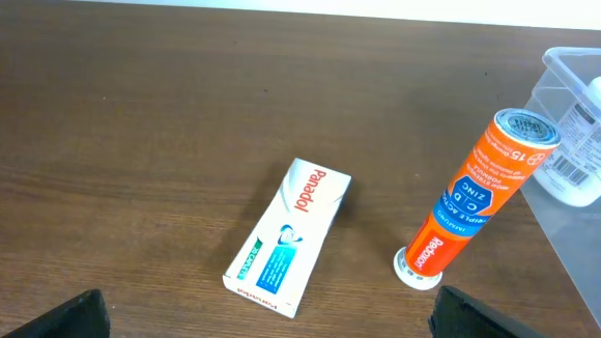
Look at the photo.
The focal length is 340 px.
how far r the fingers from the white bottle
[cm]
28.2

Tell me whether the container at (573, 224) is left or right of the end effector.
right

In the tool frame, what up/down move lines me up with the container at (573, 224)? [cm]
6.3 down

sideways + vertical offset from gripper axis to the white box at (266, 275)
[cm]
0.4 left, 7.2 down

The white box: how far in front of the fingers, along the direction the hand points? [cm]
9.7

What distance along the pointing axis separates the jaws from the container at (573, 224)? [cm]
14.2

